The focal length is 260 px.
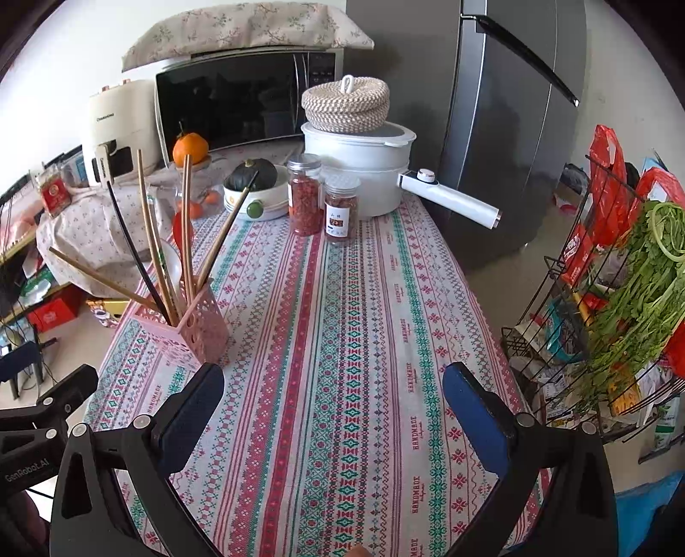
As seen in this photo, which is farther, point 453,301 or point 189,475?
point 453,301

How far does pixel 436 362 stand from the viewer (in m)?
0.31

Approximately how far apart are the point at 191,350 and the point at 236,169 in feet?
1.32

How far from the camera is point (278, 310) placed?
0.36 meters

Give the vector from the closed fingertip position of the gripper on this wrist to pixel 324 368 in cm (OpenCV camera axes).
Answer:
(-1.3, 5.7, 17.4)

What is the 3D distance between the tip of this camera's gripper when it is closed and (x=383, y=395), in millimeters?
179

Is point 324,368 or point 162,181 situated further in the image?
point 162,181

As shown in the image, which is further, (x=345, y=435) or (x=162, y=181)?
(x=162, y=181)

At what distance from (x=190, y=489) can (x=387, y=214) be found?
590 millimetres

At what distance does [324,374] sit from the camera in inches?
11.71

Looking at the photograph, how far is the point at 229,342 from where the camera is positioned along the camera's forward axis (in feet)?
1.05

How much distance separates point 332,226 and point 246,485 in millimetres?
396

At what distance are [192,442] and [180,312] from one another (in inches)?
8.65

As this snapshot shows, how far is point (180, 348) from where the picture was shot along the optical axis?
0.803ft

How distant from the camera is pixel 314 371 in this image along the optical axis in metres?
0.30

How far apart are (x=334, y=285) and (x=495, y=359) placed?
0.26m

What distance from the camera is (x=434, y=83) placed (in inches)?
17.84

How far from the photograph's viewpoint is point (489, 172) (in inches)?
21.75

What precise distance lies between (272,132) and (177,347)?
0.57m

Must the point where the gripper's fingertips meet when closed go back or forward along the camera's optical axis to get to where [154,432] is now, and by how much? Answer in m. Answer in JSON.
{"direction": "back", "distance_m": 0.072}

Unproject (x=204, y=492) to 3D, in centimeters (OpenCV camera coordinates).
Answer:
(-13.3, 20.7, 18.3)

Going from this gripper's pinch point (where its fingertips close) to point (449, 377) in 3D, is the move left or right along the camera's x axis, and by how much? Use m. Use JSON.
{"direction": "right", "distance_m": 0.048}

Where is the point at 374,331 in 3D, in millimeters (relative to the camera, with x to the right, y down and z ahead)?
(53, 56, 343)

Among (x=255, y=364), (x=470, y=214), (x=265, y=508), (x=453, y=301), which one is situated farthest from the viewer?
(x=470, y=214)

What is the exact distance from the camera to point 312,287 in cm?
39.8

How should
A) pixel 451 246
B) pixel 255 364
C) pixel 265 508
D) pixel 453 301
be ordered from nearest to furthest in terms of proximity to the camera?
pixel 265 508
pixel 255 364
pixel 453 301
pixel 451 246

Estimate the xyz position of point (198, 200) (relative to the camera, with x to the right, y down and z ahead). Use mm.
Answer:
(-311, -203, 519)
